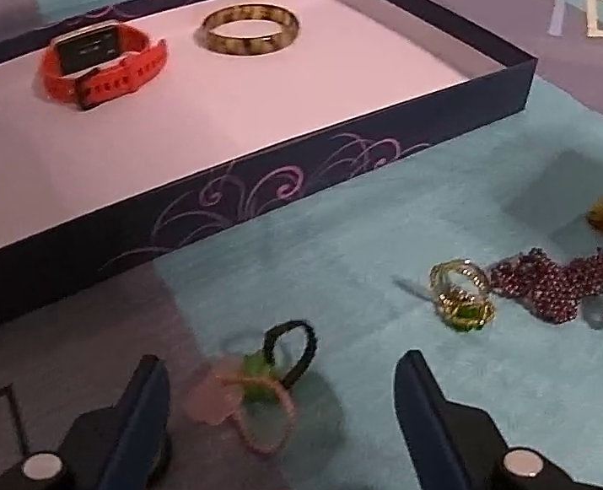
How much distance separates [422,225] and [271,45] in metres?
0.155

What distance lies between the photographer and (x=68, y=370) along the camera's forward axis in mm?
151

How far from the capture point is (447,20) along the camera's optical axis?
28.2cm

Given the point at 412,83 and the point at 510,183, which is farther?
the point at 412,83

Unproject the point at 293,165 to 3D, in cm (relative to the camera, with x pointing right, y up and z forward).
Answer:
(-0.3, 2.9, 19.0)

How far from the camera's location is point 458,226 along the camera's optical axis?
19.8 centimetres

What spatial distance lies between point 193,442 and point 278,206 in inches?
3.89

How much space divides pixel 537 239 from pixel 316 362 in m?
0.105

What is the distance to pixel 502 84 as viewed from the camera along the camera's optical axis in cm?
23.1

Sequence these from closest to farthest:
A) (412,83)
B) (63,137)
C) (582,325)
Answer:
(582,325)
(63,137)
(412,83)

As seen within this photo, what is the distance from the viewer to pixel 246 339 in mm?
162

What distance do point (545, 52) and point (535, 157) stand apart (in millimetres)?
136

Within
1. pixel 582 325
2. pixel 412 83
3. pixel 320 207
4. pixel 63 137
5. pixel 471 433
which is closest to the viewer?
pixel 471 433

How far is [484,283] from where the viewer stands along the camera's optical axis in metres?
0.179

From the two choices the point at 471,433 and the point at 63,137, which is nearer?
the point at 471,433

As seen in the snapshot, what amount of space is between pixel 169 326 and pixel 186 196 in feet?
0.144

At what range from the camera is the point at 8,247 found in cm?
14.4

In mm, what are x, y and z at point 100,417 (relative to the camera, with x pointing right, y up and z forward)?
(-38, -33, 89)

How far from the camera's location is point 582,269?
18.0cm

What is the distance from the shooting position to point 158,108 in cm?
25.0

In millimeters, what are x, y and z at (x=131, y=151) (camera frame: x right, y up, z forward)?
(-78, 43, 226)

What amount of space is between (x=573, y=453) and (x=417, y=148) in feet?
0.478

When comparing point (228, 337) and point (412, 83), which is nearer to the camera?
point (228, 337)
